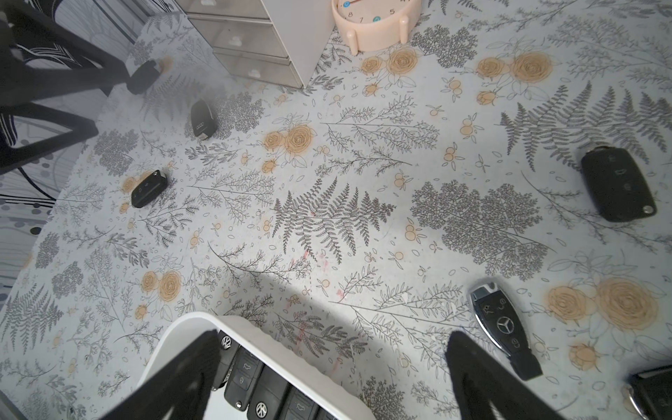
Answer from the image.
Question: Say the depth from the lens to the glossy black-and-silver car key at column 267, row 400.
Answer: 24.0 centimetres

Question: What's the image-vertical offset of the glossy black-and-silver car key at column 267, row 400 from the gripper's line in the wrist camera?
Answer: down: 18.2 centimetres

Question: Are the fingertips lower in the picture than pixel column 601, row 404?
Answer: no

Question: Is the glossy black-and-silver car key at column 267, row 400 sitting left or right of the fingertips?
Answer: left

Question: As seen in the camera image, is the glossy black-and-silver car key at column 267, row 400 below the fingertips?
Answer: yes

